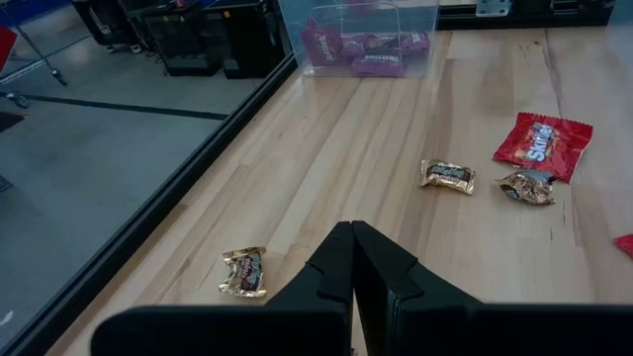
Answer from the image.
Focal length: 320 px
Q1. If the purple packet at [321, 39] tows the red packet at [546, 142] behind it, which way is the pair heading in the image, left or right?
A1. Left

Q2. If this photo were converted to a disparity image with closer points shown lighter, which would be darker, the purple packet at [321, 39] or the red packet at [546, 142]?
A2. The purple packet

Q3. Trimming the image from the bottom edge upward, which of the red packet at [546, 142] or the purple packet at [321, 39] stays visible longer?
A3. The purple packet

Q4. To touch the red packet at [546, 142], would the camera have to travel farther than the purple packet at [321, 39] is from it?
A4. No

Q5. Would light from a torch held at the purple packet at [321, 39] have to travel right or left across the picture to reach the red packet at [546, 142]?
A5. Right

